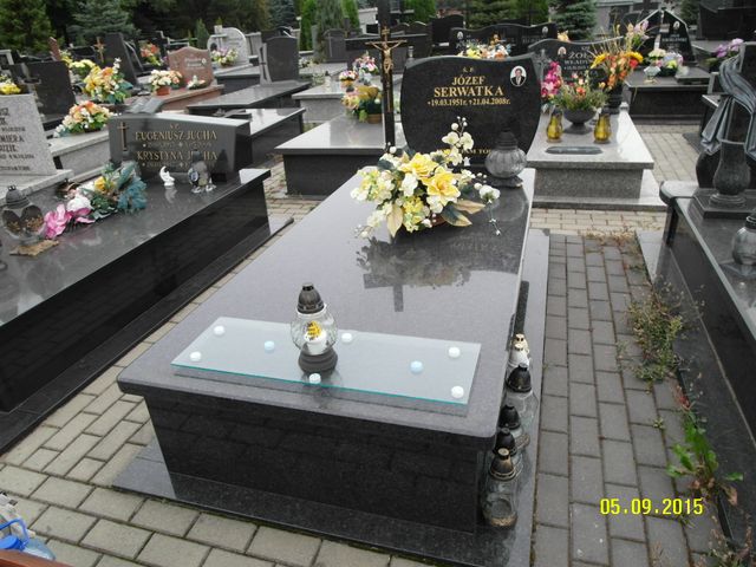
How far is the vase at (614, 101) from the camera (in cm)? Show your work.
Opposite edges: (620, 85), (613, 114)
True span ≈ 27.5 cm
Span in the image = √((620 − 613)² + (114 − 85)²) = 30 px
Focal length ≈ 520 px
Distance from the camera = focal length × true span ÷ span in the image = 520 × 27.5 ÷ 30 = 476.7 cm
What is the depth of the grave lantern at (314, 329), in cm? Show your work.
Opposite edges: (311, 283), (312, 373)
True span ≈ 23.3 cm
Span in the image = √((312 − 311)² + (373 − 283)²) = 90 px
Distance from the camera = focal length × true span ÷ span in the image = 520 × 23.3 ÷ 90 = 134.6 cm
